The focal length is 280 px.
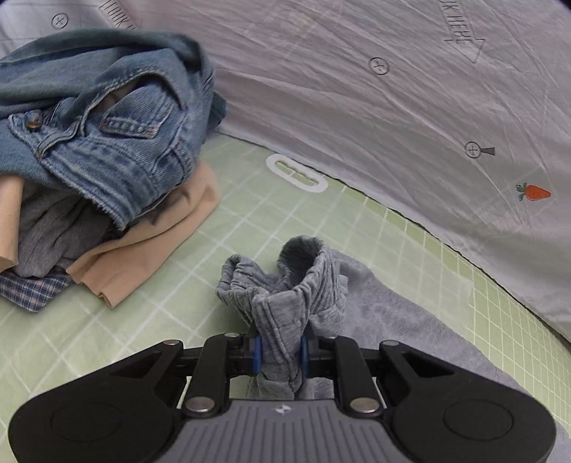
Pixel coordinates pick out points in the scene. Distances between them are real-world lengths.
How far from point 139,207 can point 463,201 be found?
1.522 ft

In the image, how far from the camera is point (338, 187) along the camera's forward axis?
428mm

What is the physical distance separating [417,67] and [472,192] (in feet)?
0.721

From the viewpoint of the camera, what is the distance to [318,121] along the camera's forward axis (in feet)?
1.366

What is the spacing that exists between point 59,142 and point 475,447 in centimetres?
27.3

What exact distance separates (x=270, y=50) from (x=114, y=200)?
0.348m

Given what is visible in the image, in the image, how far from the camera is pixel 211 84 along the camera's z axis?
27.0cm

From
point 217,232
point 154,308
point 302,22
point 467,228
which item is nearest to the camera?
point 154,308

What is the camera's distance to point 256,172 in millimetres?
389

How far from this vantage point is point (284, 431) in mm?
48

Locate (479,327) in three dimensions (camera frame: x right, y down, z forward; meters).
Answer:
(0.291, 0.135, 0.324)

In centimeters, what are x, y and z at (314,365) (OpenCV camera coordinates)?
(1.1, 4.9, 9.4)

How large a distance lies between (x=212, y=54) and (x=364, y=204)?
0.347 m

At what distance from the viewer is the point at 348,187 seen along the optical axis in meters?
0.436

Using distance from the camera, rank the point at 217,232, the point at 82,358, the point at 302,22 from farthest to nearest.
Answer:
the point at 302,22, the point at 217,232, the point at 82,358

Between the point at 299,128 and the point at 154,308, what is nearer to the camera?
the point at 154,308

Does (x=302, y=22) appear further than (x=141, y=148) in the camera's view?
Yes

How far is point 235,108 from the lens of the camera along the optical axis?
429 millimetres

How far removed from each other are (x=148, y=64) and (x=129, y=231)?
145 mm

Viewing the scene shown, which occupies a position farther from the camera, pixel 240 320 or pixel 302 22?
pixel 302 22

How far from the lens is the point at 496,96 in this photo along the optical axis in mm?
291

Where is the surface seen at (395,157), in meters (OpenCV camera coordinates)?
(0.175, -0.122, 0.413)

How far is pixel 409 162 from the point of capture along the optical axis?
1.340 ft
